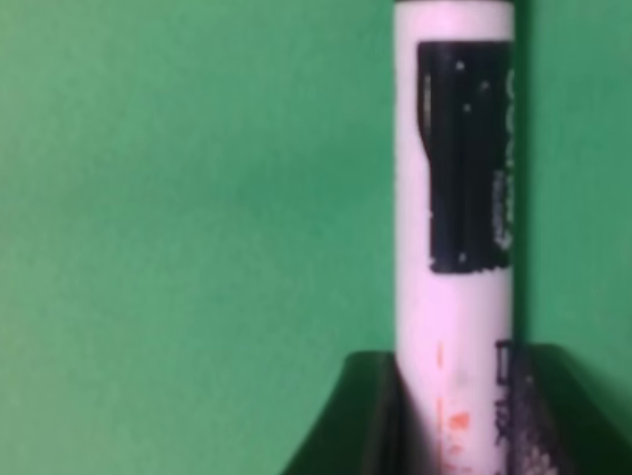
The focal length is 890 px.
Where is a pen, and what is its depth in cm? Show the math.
Position in the image: (453, 178)
Edge pixels: (396, 162), (514, 161)
Span in pixels = √((514 − 396)² + (162 − 161)²) = 118 px
Actual span ≈ 1.4 cm
Depth = focal length × actual span / span in pixels = 890 × 1.4 / 118 = 10.6 cm
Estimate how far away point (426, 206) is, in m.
0.106
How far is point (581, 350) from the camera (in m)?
0.124
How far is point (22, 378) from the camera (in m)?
0.123
